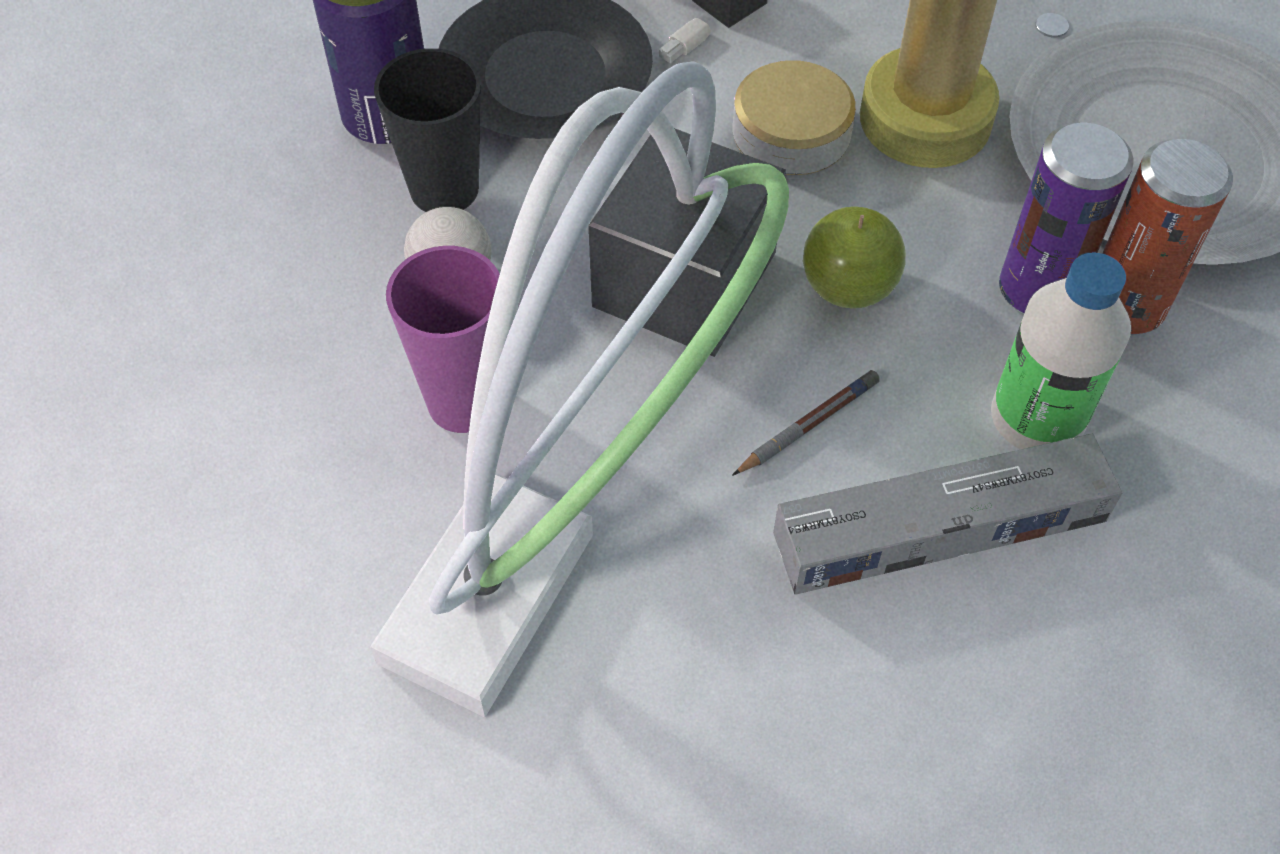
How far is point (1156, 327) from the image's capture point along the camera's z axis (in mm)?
955

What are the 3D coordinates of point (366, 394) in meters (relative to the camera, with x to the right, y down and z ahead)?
(-0.174, -0.021, 0.933)

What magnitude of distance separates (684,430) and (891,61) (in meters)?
0.328

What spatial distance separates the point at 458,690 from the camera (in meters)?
0.798

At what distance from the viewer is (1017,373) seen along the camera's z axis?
34.19 inches

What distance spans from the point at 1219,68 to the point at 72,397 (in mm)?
834

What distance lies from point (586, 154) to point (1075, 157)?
13.67 inches

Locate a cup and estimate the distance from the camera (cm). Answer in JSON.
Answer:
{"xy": [444, 307], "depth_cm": 88.7}

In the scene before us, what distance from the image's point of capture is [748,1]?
3.630ft

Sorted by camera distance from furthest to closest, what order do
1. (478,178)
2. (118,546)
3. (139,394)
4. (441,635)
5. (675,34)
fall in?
1. (675,34)
2. (478,178)
3. (139,394)
4. (118,546)
5. (441,635)

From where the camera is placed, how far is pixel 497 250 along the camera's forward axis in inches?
39.22

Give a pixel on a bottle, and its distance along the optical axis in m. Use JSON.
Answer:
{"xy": [1063, 355], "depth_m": 0.827}

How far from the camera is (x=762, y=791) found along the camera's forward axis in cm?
79.4

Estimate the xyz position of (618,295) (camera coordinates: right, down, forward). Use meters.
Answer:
(-0.014, -0.085, 0.943)

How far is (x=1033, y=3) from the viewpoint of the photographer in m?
1.128

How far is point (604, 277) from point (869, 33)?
333mm

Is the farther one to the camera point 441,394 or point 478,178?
point 478,178

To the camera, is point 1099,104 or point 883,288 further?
point 1099,104

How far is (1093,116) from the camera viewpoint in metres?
1.059
